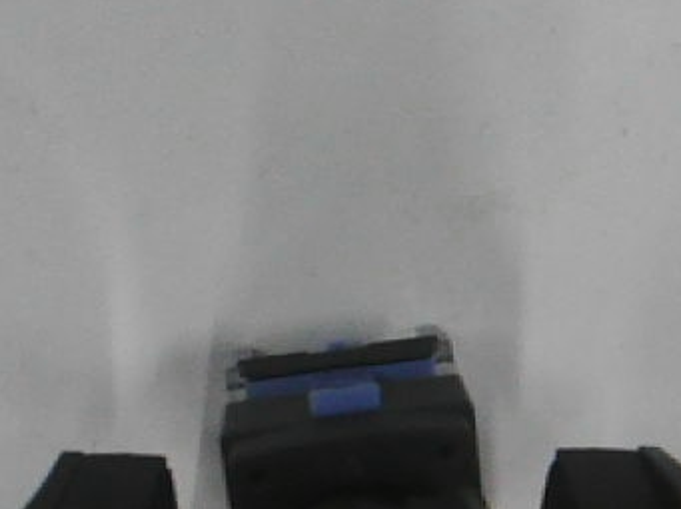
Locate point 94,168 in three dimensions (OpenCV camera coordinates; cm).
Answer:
(-3.4, -1.2, 13.9)

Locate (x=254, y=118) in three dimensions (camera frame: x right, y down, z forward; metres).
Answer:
(-0.012, -0.019, 0.139)

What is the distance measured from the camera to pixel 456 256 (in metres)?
0.146

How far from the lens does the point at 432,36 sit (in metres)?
0.138

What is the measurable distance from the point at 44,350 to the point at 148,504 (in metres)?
0.046

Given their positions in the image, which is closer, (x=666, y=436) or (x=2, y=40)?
(x=2, y=40)

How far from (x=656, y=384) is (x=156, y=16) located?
0.303ft

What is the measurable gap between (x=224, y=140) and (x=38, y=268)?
32 millimetres

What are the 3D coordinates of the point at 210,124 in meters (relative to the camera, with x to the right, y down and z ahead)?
(-0.018, -0.018, 0.138)

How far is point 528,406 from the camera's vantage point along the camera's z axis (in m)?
0.152

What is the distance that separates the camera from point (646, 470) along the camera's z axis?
0.109 meters

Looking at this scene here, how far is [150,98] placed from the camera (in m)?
0.137

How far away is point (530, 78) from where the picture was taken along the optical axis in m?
0.141

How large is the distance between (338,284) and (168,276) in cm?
2.5

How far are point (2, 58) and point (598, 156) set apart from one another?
0.277ft

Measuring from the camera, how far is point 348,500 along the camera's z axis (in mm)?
115

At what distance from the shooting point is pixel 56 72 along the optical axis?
0.444 feet

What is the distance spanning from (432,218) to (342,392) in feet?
0.104

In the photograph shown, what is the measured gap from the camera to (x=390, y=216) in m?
0.144
